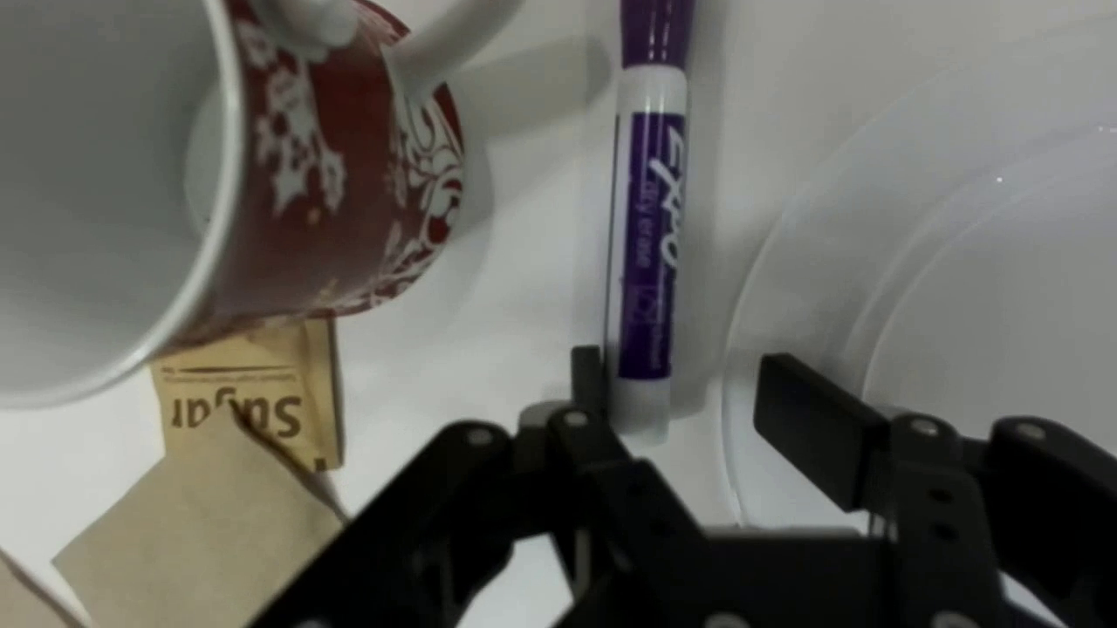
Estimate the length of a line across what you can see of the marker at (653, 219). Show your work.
True size ≈ 1.6 cm
Endpoints: (612, 217), (681, 221)
Apparent size = √((681 - 612)² + (221 - 217)²) = 69 px
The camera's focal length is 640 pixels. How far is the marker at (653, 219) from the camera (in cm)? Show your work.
Depth = focal length × true size / apparent size = 640 × 1.6 / 69 = 14.8 cm
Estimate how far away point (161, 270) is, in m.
0.163
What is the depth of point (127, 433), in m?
0.216
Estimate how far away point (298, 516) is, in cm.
20.4
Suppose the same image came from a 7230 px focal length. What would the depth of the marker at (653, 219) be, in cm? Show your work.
Depth = focal length × true size / apparent size = 7230 × 1.6 / 69 = 167.7 cm
